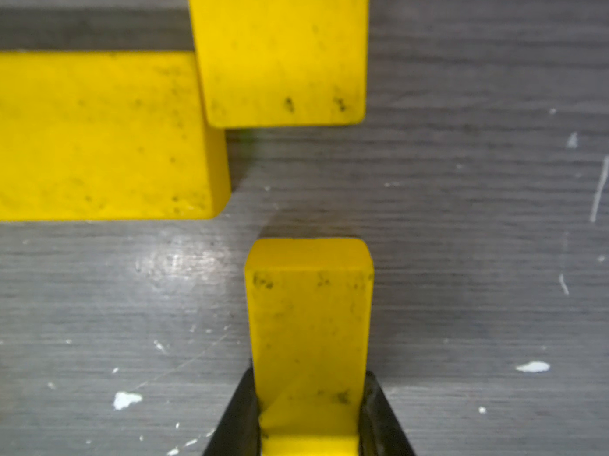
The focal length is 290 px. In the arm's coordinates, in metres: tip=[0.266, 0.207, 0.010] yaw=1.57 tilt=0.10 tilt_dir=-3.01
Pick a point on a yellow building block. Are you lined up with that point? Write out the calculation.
Yellow building block: pixel (50, 135)
Spot straight below the gripper: (326, 384)
Error right in the picture: about -0.050 m
Error up in the picture: about 0.075 m
Picture right, in the arm's axes = (cos(yaw), sin(yaw)) = (cos(1.57), sin(1.57)) = (0.001, 1.000)
Picture up, in the arm's axes = (-sin(yaw), cos(yaw)) = (-1.000, 0.001)
Move = error right * picture right + error up * picture up = -0.050 * (0.001, 1.000) + 0.075 * (-1.000, 0.001) = (-0.075, -0.050) m
Target = tip + move = (0.266, 0.207) + (-0.075, -0.050) = (0.191, 0.157) m
Length of the move = sqrt((-0.075)^2 + (-0.050)^2) = 0.090 m
Lined up (within 0.02 m)? 0.090 >= 0.02, so no
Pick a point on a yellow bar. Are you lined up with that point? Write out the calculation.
Yellow bar: pixel (278, 8)
Spot straight below the gripper: (326, 384)
Error right in the picture: about -0.007 m
Error up in the picture: about 0.093 m
Picture right, in the arm's axes = (cos(yaw), sin(yaw)) = (cos(1.57), sin(1.57)) = (0.001, 1.000)
Picture up, in the arm's axes = (-sin(yaw), cos(yaw)) = (-1.000, 0.001)
Move = error right * picture right + error up * picture up = -0.007 * (0.001, 1.000) + 0.093 * (-1.000, 0.001) = (-0.093, -0.007) m
Target = tip + move = (0.266, 0.207) + (-0.093, -0.007) = (0.173, 0.200) m
Length of the move = sqrt((-0.093)^2 + (-0.007)^2) = 0.093 m
Lined up (within 0.02 m)? 0.093 >= 0.02, so no
